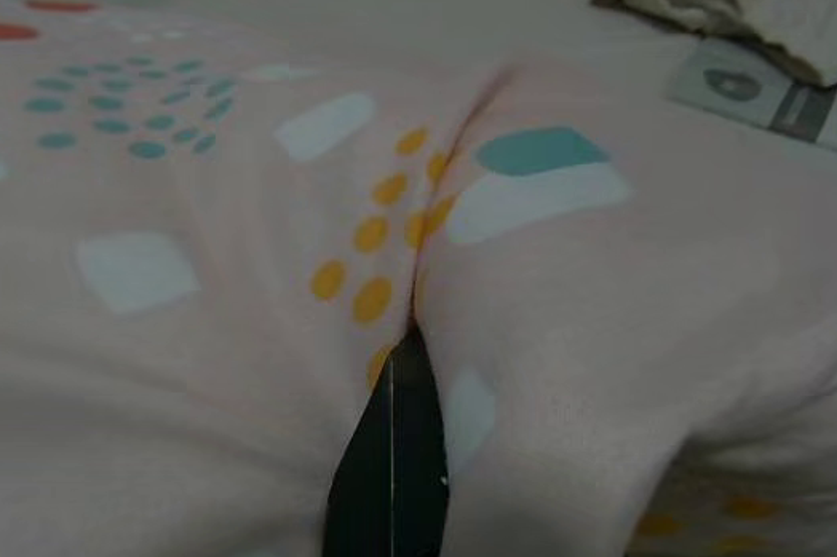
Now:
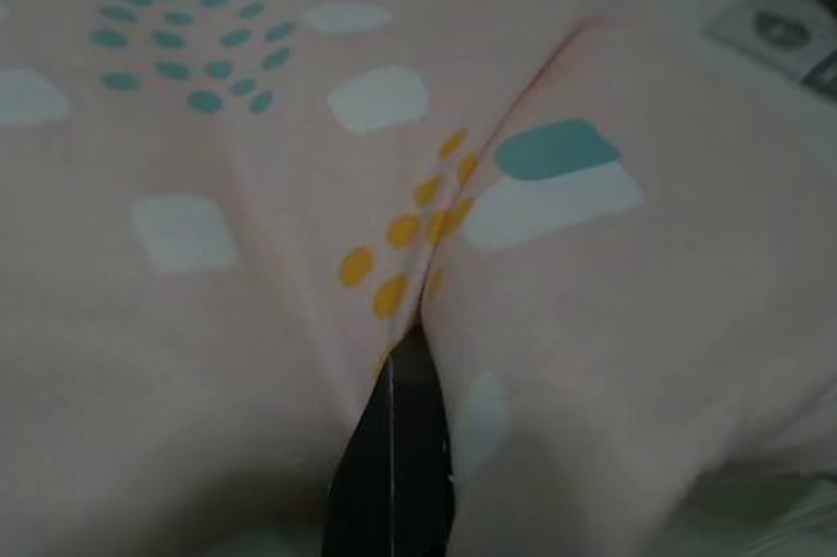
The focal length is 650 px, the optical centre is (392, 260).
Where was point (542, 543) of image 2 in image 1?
on the gripper
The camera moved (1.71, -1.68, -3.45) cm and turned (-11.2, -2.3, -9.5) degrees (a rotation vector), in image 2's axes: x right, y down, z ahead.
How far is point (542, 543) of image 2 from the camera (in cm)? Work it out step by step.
Match in image 1: it moves with the camera, so can't triangulate
Estimated depth ≈ 6.0 cm
